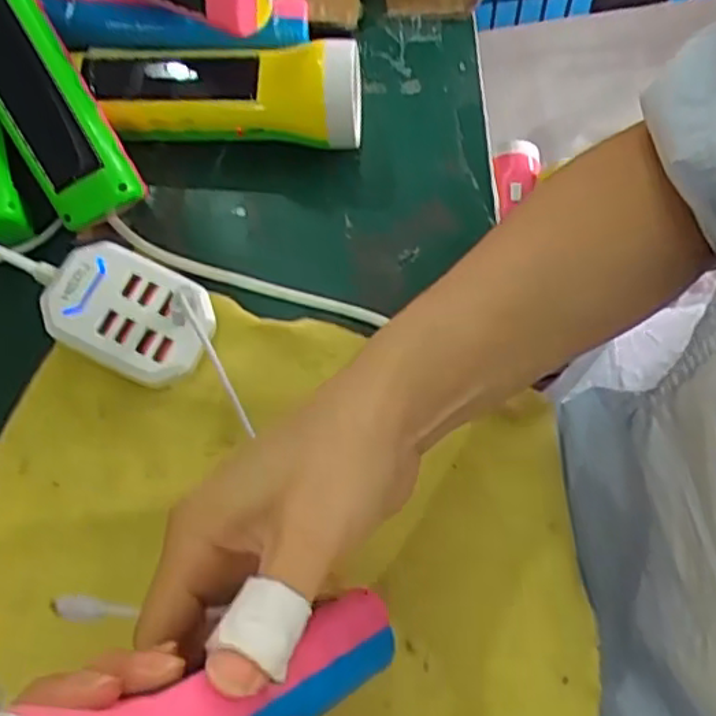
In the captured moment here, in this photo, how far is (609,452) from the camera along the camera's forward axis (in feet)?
1.393

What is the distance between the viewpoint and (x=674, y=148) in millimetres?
301

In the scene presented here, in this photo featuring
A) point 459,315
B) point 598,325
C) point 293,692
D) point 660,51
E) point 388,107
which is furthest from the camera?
point 660,51

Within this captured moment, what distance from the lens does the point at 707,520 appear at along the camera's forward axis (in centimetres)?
29.3

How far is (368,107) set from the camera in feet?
1.480

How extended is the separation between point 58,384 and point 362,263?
0.524 feet

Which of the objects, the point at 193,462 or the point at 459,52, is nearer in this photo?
the point at 193,462

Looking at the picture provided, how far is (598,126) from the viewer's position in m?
0.848

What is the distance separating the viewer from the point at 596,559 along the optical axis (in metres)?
0.433

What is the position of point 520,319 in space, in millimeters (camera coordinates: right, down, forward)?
(65, -15, 312)

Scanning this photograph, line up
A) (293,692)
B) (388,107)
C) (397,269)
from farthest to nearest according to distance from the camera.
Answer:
1. (388,107)
2. (397,269)
3. (293,692)

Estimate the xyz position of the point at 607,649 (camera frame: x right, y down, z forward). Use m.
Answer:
(0.131, 0.154, 0.415)

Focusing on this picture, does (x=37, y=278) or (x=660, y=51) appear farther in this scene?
(x=660, y=51)

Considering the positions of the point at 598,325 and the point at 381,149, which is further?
the point at 381,149

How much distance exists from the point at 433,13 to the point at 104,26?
0.190 m

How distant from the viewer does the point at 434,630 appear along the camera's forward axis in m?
0.336

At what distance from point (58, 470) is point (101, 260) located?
98 mm

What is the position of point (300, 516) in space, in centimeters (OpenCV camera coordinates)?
(-1.7, 4.8, 23.9)

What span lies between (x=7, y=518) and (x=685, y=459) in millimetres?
291

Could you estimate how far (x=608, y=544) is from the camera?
421 millimetres

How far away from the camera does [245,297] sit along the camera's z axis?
1.312 ft

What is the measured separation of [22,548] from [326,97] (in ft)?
0.853

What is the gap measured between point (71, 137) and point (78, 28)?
8.8 cm
